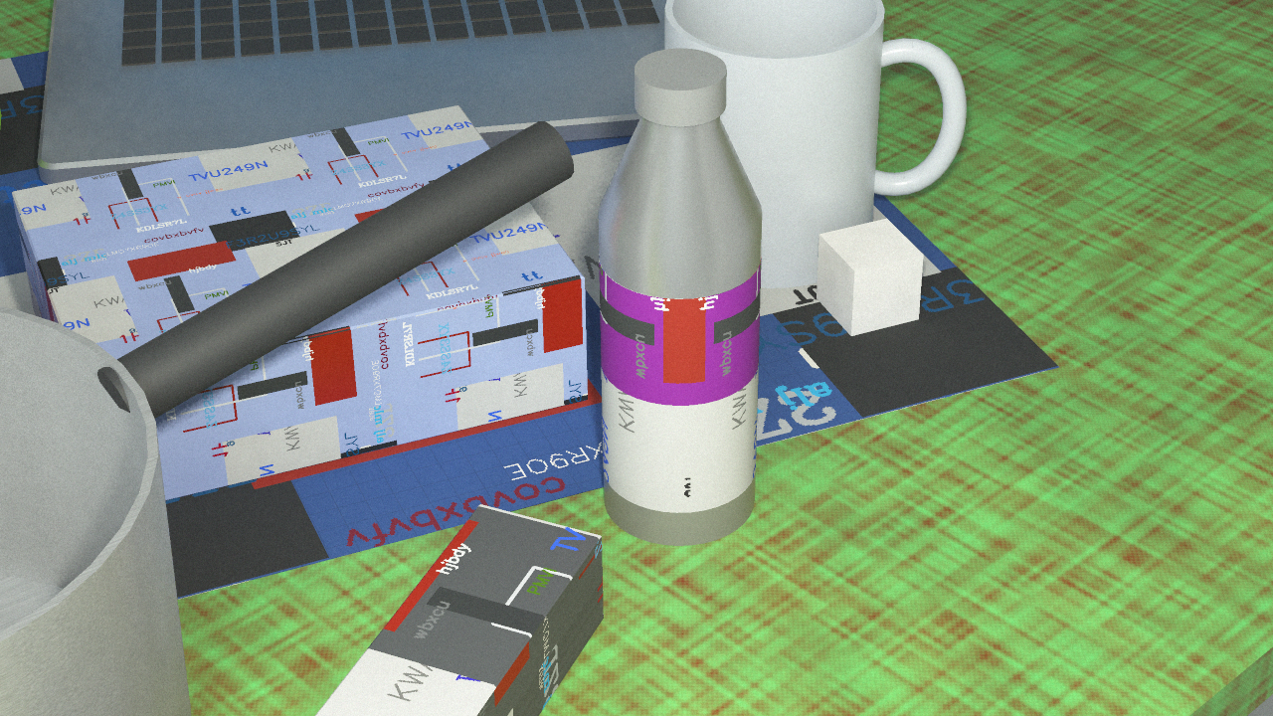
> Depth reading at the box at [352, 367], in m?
0.846 metres
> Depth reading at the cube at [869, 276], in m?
0.920 metres
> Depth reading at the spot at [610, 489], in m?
0.829 metres
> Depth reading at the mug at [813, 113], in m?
0.919 metres
